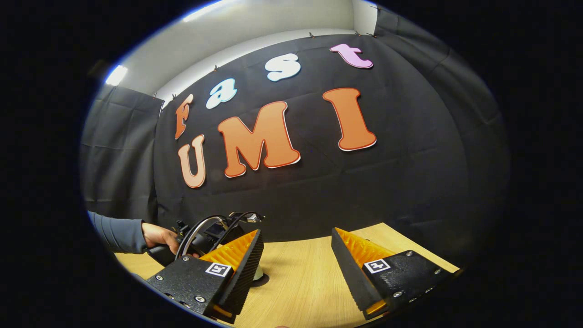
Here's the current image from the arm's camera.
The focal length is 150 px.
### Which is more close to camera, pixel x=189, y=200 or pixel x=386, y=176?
pixel x=386, y=176

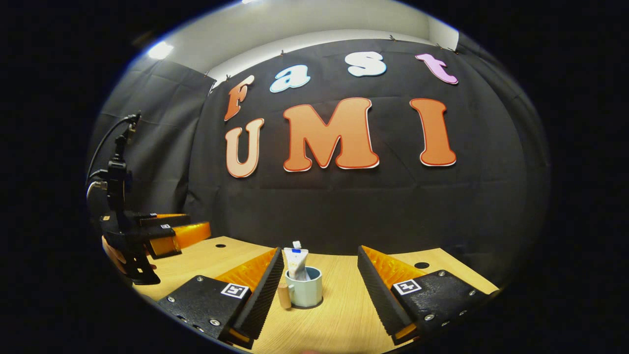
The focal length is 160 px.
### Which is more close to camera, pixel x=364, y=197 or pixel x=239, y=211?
pixel x=364, y=197

